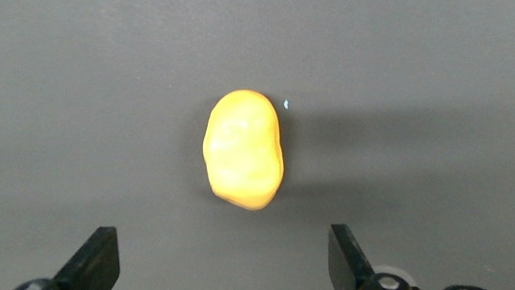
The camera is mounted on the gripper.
Lateral shift needed to align the end effector with the potato at pixel (242,149)? Answer: Right 0.6 cm
In this camera frame, is the potato at pixel (242,149) above or below where the gripper is pointing, i.e. should it move up or down? Answer: Up
Estimate how far from the lens the potato at pixel (242,149) is. Answer: Around 27.2 cm
